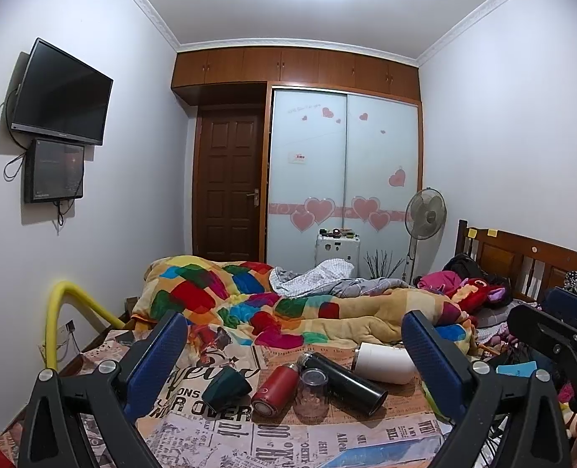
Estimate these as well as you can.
<question>Camera-to-surface at <363, 72> range, in m? Reply in plain English.</question>
<answer>It's about 2.14 metres away.</answer>
<question>Distance of the surface at <443, 252> from the lens, in m? Reply in plain English.</question>
<answer>I'd estimate 1.91 metres.</answer>
<question>Do you think the surface at <250, 100> or the surface at <420, 67> is closer to the camera? Reply in plain English.</question>
<answer>The surface at <420, 67> is closer to the camera.</answer>
<question>What's the camera's distance to the surface at <363, 57>, in m? Reply in plain English.</question>
<answer>Estimated at 2.11 metres.</answer>
<question>Check whether the distance from the camera to the surface at <254, 61> is below 1 metre. Return a boolean.</question>
<answer>False</answer>
<question>The surface at <443, 252> and the surface at <153, 140>: distance, in m? Reply in plain English.</question>
<answer>It's about 2.75 metres.</answer>
